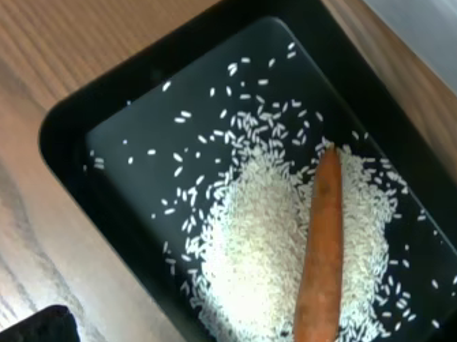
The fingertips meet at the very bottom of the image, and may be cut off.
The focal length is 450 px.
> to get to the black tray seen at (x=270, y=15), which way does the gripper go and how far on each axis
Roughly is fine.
Looks like 0.01m left, 0.03m up and 0.25m forward.
